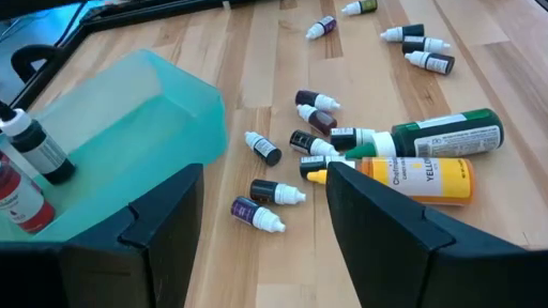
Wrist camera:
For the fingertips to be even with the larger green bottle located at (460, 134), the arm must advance 0.157 m.
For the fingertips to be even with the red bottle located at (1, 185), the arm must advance 0.177 m.
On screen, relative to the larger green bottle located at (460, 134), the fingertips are lower.
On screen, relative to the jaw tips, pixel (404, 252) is lower.
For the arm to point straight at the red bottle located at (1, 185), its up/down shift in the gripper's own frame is 0.108 m down.
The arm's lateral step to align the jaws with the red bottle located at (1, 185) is 0.225 m left.
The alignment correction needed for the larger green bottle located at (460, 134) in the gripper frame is 0.168 m right and 0.049 m down.
